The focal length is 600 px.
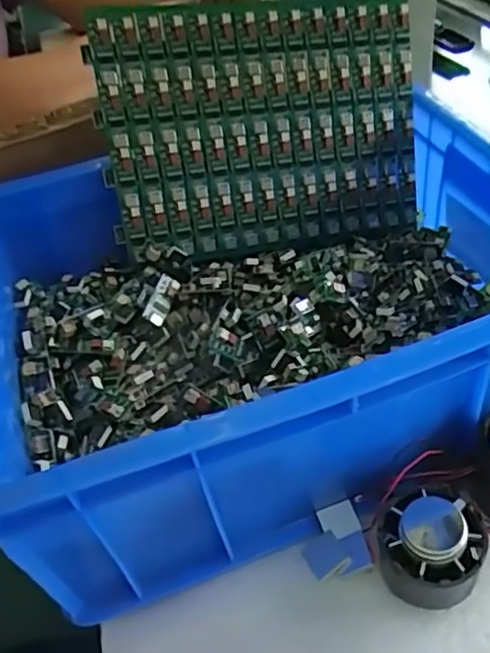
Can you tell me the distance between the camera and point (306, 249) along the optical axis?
1.512 ft

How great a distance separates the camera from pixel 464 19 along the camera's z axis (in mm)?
1192

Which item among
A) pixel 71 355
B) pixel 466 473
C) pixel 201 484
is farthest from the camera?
pixel 71 355

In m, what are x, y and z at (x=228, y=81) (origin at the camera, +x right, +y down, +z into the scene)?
(-0.010, -0.167, 0.417)

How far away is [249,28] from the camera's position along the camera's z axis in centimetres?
41.0

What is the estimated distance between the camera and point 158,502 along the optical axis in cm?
27.2

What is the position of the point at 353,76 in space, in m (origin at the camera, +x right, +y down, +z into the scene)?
(0.078, -0.179, 0.429)

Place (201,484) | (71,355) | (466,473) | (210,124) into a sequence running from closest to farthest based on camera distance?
(201,484), (466,473), (71,355), (210,124)

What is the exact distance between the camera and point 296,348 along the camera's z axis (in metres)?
0.363

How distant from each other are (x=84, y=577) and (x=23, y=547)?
53 mm

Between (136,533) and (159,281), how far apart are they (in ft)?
0.595

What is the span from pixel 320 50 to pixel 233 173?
0.104m

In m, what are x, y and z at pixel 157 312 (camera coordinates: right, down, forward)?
(-0.057, -0.009, 0.404)

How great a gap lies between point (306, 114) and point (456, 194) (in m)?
0.123

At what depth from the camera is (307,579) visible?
1.024 ft

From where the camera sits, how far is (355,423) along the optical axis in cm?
27.7

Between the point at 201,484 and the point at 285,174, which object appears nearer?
the point at 201,484

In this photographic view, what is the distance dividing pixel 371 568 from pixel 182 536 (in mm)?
99

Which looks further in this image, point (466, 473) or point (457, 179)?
point (457, 179)

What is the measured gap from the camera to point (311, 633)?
0.296 metres

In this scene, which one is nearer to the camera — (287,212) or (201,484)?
(201,484)

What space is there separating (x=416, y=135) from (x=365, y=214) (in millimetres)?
68

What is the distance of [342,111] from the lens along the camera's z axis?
17.10 inches
